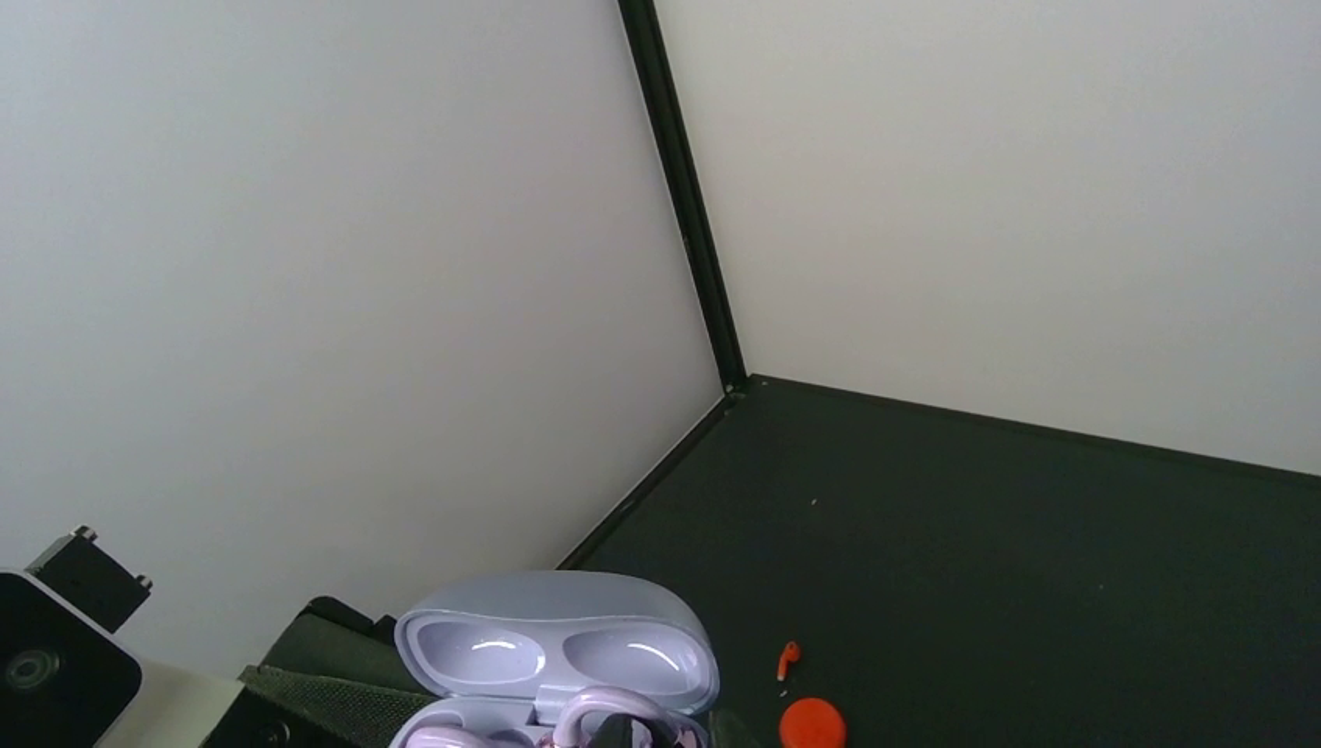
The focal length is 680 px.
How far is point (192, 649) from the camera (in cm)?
54.6
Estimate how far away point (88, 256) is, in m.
0.459
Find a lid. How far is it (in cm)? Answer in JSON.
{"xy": [535, 635], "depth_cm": 11.7}
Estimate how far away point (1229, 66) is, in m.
0.493
